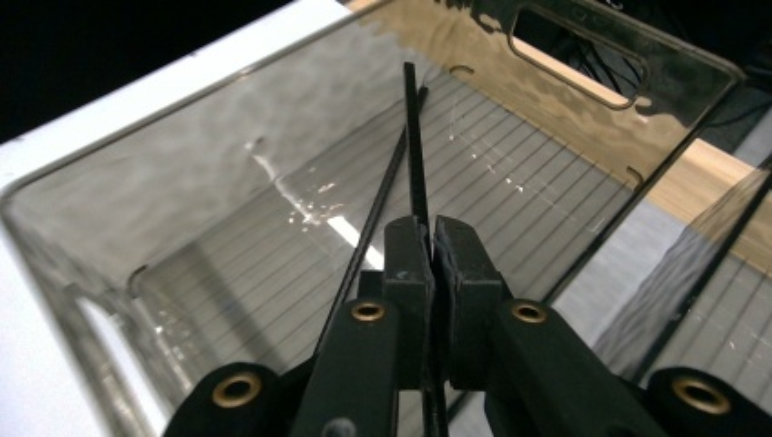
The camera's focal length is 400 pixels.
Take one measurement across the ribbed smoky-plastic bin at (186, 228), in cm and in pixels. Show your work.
Actual size ≈ 26.2 cm
Opposite edges: (71, 344), (682, 44)
Apparent size = √((682 − 71)² + (344 − 44)²) = 681 px
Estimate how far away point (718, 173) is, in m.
0.222
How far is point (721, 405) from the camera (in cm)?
5.2
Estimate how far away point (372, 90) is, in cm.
24.1
